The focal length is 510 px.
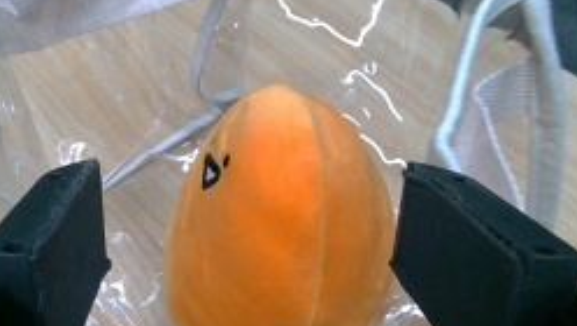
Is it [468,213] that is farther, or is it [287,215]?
[287,215]

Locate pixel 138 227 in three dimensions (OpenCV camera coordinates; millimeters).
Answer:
(-101, 43, 328)

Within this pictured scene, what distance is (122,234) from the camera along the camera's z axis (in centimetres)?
32.4

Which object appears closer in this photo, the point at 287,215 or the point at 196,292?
the point at 287,215

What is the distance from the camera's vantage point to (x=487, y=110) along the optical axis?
185mm

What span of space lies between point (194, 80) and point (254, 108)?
0.528 feet

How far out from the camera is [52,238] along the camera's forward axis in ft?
0.233

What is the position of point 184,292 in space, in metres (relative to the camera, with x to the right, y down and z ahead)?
(-0.046, 0.057, 0.217)

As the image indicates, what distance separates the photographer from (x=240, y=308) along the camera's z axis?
0.645 ft

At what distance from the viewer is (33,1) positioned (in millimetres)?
213

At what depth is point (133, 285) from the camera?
0.993 ft

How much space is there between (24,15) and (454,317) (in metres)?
0.209

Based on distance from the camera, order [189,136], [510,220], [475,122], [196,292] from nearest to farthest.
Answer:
[510,220], [475,122], [196,292], [189,136]

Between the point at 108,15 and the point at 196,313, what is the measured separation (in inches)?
6.47

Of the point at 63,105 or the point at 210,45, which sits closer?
the point at 210,45

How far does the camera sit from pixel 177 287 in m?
0.223

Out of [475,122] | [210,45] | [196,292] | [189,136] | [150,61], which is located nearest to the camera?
[475,122]

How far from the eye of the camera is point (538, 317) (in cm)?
7.5

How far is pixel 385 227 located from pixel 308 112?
0.056m

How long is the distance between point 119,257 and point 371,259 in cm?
17.8

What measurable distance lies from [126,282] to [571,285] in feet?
0.897

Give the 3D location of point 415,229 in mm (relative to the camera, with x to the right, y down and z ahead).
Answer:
(23, 13, 99)

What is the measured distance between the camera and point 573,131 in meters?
0.406
